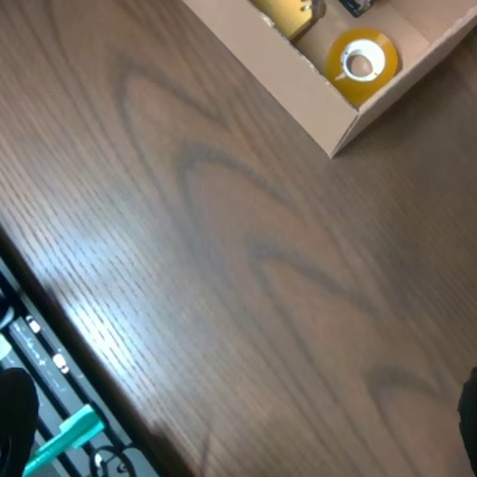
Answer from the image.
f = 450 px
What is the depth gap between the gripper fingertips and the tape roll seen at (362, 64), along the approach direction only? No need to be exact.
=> 32 cm.
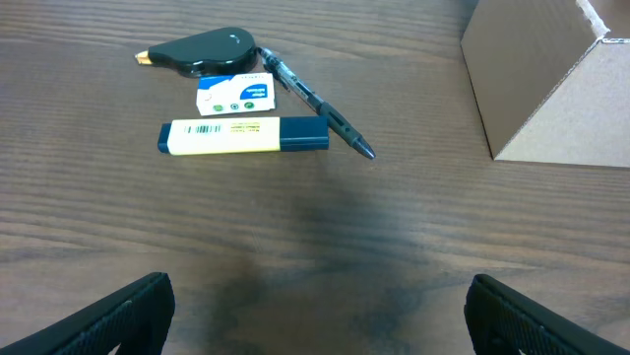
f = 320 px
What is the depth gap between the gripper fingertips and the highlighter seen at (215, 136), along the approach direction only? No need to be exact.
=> 13 cm.
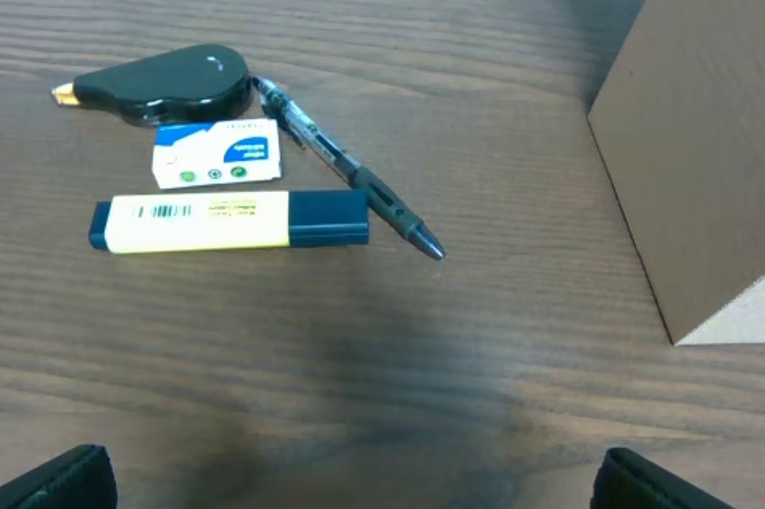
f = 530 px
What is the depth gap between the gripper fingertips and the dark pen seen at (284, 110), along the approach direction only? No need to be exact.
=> 20 cm.
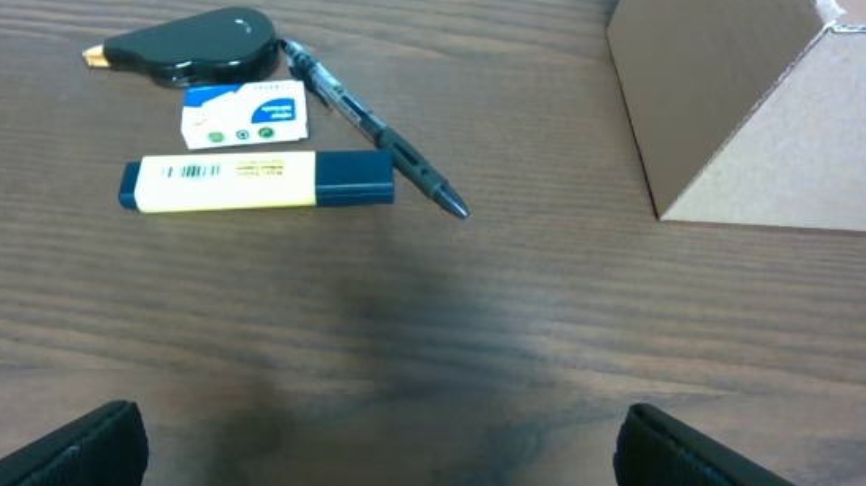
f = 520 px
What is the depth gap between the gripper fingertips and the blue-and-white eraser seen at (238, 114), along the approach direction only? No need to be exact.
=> 17 cm.
